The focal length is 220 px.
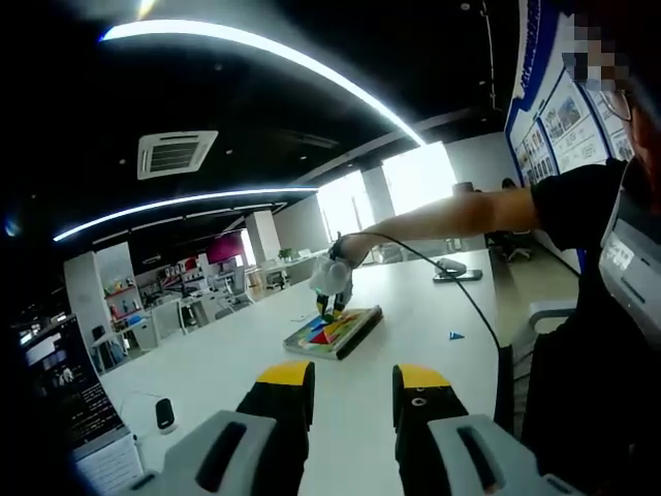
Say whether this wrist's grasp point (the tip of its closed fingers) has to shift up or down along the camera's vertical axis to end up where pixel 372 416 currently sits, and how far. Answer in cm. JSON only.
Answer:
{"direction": "down", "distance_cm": 14.7}

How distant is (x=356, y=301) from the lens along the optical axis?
693 mm

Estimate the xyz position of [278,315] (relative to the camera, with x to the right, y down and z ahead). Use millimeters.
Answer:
(-246, 193, 766)

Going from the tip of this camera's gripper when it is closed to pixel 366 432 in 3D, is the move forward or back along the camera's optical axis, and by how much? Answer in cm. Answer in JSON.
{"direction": "forward", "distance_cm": 8.1}

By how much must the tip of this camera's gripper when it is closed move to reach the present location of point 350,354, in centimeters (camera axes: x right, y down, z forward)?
(1.4, 12.6, 27.2)

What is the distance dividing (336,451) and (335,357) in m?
0.21

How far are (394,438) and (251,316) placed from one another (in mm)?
800

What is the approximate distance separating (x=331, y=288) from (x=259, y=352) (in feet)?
0.88

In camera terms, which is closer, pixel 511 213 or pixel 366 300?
pixel 511 213

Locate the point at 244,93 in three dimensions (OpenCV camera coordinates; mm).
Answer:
(-986, -1663, 1479)

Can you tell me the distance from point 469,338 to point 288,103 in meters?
2.64

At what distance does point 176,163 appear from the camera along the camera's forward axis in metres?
1.69

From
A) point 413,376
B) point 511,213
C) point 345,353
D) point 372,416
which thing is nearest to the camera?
point 413,376

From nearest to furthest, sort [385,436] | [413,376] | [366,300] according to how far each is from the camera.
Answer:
[413,376], [385,436], [366,300]

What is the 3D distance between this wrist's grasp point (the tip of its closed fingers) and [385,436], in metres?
0.17

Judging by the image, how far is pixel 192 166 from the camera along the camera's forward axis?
190.8 centimetres

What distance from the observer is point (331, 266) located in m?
0.42

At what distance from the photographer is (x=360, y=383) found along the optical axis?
11.97 inches

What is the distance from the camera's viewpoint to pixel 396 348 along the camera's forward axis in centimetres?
37.1

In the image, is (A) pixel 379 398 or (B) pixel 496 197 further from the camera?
(B) pixel 496 197

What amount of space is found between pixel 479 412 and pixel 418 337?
21.3 cm

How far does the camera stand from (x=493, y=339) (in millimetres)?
285

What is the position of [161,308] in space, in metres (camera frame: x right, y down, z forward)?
(-1.637, 0.400, 1.407)

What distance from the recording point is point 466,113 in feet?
8.06

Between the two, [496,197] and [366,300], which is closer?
[496,197]

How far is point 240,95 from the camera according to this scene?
148.1cm

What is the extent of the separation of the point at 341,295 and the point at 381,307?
0.439 ft
